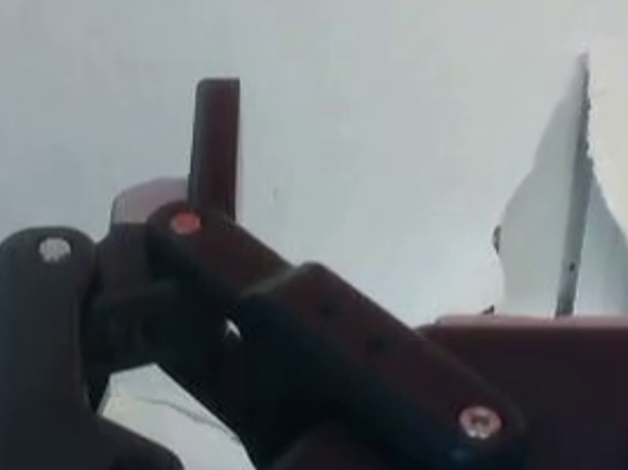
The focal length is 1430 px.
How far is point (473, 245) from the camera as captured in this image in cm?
68.6

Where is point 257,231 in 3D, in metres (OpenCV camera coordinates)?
(-0.027, -0.002, 0.686)

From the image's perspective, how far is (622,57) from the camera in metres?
0.615

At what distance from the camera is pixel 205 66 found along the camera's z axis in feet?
2.052

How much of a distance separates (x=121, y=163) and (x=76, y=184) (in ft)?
0.085

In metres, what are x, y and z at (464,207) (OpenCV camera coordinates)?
(0.071, -0.013, 0.671)

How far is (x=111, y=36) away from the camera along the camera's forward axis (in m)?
0.616

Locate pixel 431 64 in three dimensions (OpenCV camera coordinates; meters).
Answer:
(0.051, -0.073, 0.621)

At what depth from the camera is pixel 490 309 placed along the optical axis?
70.7cm

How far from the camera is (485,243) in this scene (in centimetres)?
68.5

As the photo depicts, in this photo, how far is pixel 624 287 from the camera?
2.298 ft

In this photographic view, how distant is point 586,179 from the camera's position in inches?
25.93

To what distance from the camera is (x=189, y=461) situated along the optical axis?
773 mm
